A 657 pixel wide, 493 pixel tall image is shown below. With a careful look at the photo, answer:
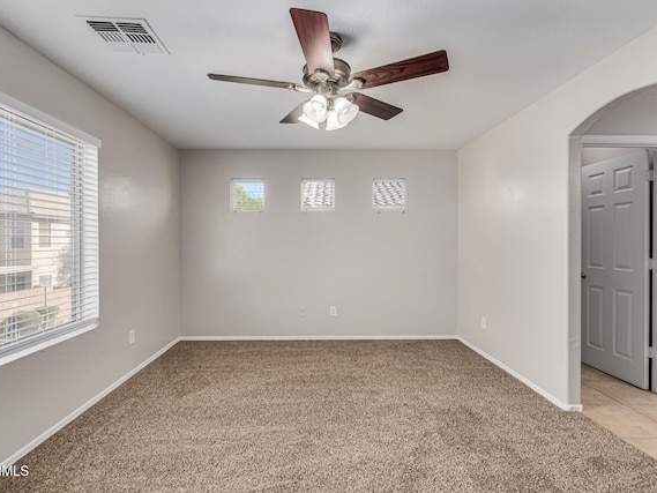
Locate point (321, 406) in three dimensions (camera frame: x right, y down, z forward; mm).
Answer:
(-56, 1221, 2472)

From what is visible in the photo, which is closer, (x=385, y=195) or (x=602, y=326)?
(x=602, y=326)

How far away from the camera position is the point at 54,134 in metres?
2.13

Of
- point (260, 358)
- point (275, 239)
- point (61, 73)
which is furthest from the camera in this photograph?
point (275, 239)

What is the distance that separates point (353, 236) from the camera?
13.9 ft

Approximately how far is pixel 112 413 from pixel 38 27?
2.50 metres

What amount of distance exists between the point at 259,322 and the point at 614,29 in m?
4.03

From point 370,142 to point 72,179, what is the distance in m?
2.92

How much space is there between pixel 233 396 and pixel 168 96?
8.18ft

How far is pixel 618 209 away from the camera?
10.0 ft

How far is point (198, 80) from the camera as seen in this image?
7.61 feet

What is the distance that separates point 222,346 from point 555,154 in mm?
3806

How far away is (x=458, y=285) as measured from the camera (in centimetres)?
426

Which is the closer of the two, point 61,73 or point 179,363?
point 61,73

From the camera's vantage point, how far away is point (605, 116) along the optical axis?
97.9 inches

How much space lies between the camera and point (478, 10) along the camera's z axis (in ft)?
5.49

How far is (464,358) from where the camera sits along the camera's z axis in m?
3.56

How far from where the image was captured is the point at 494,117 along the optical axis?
3129 mm

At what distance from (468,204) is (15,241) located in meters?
4.19

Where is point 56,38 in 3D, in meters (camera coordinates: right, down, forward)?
(-1.58, -1.21, 1.83)

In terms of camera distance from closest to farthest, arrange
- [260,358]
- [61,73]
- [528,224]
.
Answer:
[61,73]
[528,224]
[260,358]

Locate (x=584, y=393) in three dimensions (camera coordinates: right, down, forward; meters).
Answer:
(2.13, 1.22, 2.79)
